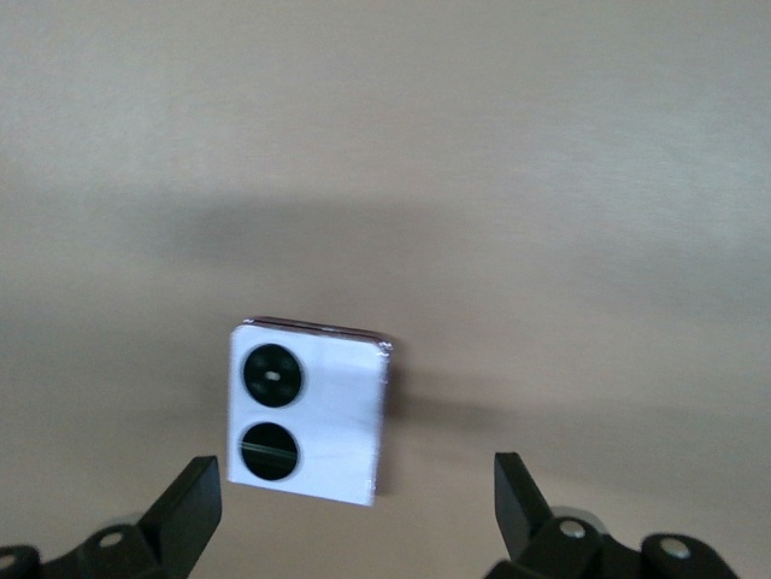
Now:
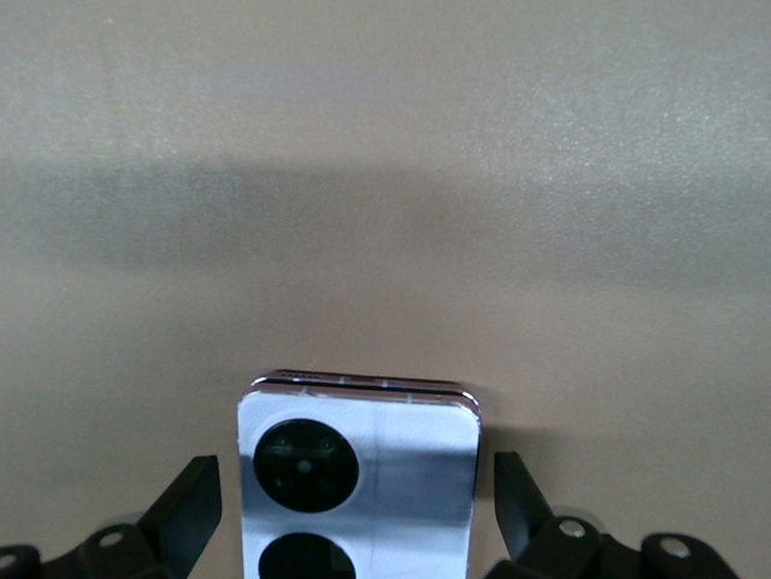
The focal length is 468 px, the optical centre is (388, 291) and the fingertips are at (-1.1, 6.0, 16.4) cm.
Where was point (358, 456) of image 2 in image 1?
[306, 371]
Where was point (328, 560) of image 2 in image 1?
[283, 442]
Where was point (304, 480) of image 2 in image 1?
[271, 385]
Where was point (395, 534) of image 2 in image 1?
[328, 428]
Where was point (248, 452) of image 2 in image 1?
[236, 363]
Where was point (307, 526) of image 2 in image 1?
[272, 417]
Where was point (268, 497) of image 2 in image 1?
[247, 395]
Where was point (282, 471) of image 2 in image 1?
[257, 377]
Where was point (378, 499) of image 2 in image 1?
[318, 402]
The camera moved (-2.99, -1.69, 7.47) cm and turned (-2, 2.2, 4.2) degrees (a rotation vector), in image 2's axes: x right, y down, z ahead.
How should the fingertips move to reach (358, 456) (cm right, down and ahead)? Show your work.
Same point in image 1: (306, 371)
Lens distortion: small
With the camera's turn undone = (306, 371) rotated by (2, -2.2, -4.2) degrees = (293, 361)
Parallax in y = 361 - 456 = -95 px
Pixels from centre = 361 - 291 = 70 px
Depth = (focal length × move down - pixels from centre × move ahead) / parallax = (468 × (-1.69) - 70 × 7.47) / (-95) = (-790.92 - 522.9) / (-95) = -1313.82 / (-95) = 13.8 cm
Right of the camera = (x - centre x) × depth / focal length = (358 - 388) × 13.8 / 468 = -0.9 cm
Down from the camera = (y - centre y) × depth / focal length = (456 - 291) × 13.8 / 468 = 4.9 cm
Offset = (right, down, depth) - fingertips = (-0.9, 4.9, 13.8) - (-1.1, 6.0, 16.4) = (0.2, -1.1, -2.6) cm
Is that point where the fingertips would close? maybe
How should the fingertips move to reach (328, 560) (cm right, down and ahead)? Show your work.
Same point in image 1: (283, 442)
Lens distortion: small
With the camera's turn undone = (283, 442) rotated by (2, -2.2, -4.2) degrees = (276, 433)
Parallax in y = 433 - 560 = -127 px
Pixels from centre = 433 - 291 = 142 px
Depth = (focal length × move down - pixels from centre × move ahead) / parallax = (468 × (-1.69) - 142 × 7.47) / (-127) = (-790.92 - 1060.74) / (-127) = -1851.66 / (-127) = 14.6 cm
Right of the camera = (x - centre x) × depth / focal length = (328 - 388) × 14.6 / 468 = -1.9 cm
Down from the camera = (y - centre y) × depth / focal length = (560 - 291) × 14.6 / 468 = 8.4 cm
Offset = (right, down, depth) - fingertips = (-1.9, 8.4, 14.6) - (-1.1, 6.0, 16.4) = (-0.8, 2.4, -1.8) cm
Is that point where the fingertips would close? no
